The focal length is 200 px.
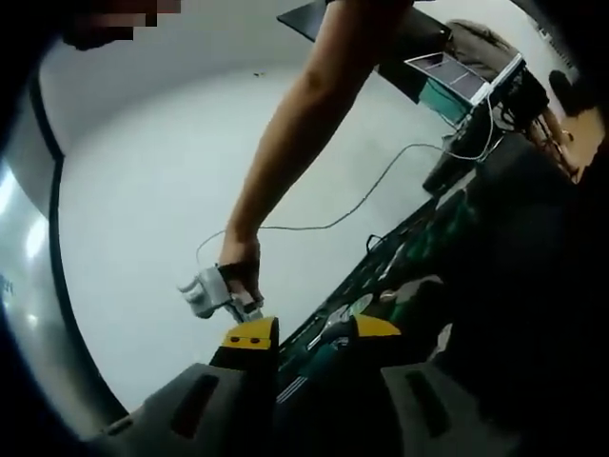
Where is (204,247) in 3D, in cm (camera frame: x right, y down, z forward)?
(-34.8, 6.2, 60.9)

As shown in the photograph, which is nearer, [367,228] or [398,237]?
[398,237]

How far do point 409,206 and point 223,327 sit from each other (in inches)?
42.18

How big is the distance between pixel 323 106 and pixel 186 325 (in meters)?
0.647

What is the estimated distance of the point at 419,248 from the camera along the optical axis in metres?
0.255

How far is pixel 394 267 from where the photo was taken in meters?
0.284

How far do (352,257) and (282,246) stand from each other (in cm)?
28.0

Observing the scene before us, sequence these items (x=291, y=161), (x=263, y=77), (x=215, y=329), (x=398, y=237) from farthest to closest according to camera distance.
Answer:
(x=263, y=77) → (x=215, y=329) → (x=398, y=237) → (x=291, y=161)

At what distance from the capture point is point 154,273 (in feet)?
1.661

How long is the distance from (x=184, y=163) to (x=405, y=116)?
6.351 feet

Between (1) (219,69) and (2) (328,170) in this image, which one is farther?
(1) (219,69)

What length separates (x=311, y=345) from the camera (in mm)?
246

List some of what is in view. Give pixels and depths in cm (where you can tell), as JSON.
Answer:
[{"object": "thin cable", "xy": [380, 181]}, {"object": "white table", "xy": [162, 171], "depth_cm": 67.4}]

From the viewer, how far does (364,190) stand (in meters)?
0.963

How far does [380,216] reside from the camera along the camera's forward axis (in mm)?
920

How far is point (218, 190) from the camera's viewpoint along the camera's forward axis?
726 mm

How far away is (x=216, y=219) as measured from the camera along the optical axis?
670 mm

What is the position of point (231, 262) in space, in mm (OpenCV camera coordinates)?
(-121, 54, 301)
